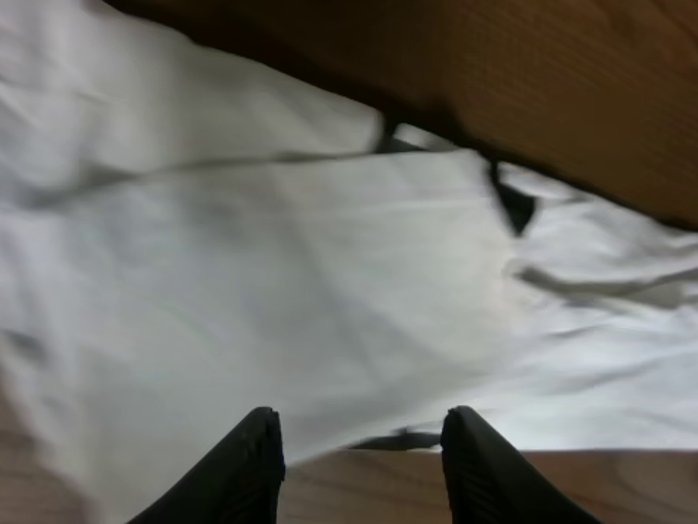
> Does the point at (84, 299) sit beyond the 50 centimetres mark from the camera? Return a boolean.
False
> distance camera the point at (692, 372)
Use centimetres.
About 30.2 centimetres from the camera.
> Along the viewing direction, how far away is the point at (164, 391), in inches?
8.3 inches.
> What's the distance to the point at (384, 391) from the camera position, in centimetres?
The depth is 24.0 centimetres.
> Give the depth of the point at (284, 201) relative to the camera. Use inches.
Estimated at 8.0 inches.
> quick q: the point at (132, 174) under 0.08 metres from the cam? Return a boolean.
False
